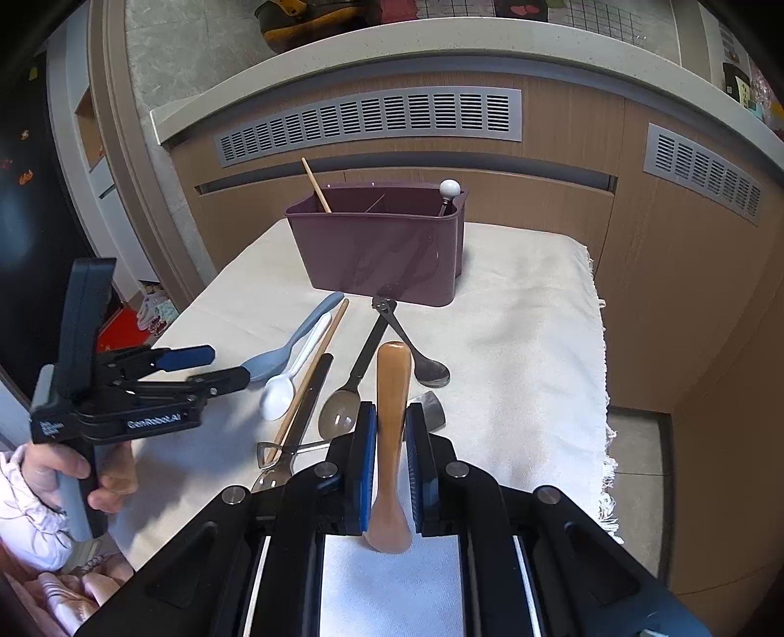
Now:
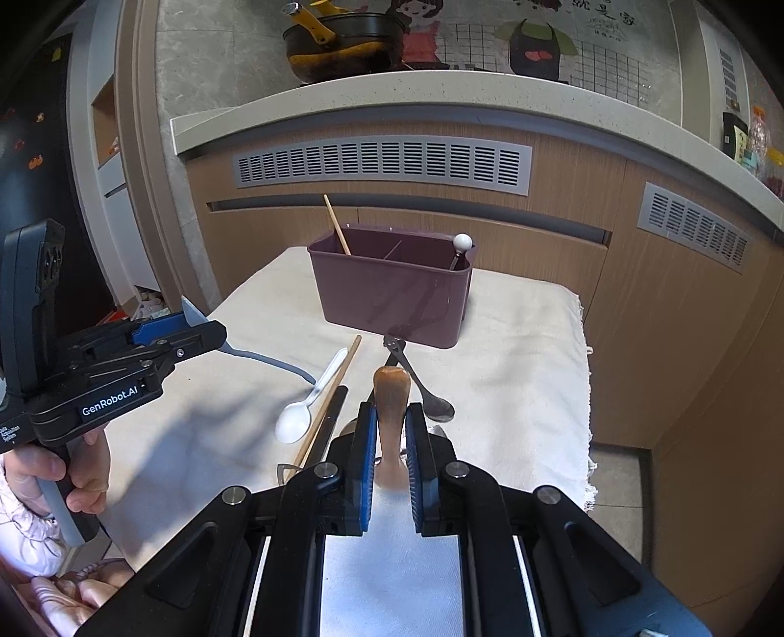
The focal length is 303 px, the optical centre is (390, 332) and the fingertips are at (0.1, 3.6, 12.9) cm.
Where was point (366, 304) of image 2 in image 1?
[352, 265]
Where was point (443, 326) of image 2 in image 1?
[436, 283]
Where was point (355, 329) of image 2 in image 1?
[342, 293]
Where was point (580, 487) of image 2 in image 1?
[597, 460]
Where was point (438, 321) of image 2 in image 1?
[430, 277]
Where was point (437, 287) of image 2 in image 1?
[430, 243]
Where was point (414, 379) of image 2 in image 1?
[405, 343]
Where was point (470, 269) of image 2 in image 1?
[460, 217]
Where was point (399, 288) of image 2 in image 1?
[388, 247]
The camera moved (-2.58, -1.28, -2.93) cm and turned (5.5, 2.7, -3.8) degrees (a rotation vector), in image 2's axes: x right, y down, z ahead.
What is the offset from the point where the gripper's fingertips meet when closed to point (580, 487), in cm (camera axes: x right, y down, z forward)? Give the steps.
In image 1: (597, 460)
Lens distortion: too large to triangulate
Depth by eye ≈ 20.0 cm
Right of the camera ≈ 16.7 cm
Down from the camera ≈ 13.6 cm
Offset = (right, down, depth) - fingertips = (16.7, 13.6, 20.0) - (0.1, 3.6, 12.9) = (16.6, 10.0, 7.1) cm
Between the fingers? no
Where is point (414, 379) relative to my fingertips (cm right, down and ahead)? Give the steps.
In image 1: (405, 343)
Lens distortion: small
Corrected for the turn = (405, 343) rotated by (-5.5, -2.7, 3.8) degrees = (389, 373)
Parallax in x = 389 - 414 = -25 px
Pixels from centre = 389 - 390 = -1 px
Depth = (focal length × move right - pixels from centre × move ahead) / parallax = (303 × (-2.58) - (-1) × (-2.93)) / (-25) = (-781.74 - 2.93) / (-25) = -784.67 / (-25) = 31.4 cm
Right of the camera = (x - centre x) × depth / focal length = (414 - 390) × 31.4 / 303 = 2.5 cm
Down from the camera = (y - centre y) × depth / focal length = (379 - 332) × 31.4 / 303 = 4.9 cm
Offset = (right, down, depth) - fingertips = (2.5, 4.9, 31.4) - (0.1, 3.6, 12.9) = (2.4, 1.3, 18.5) cm
Between the fingers? no
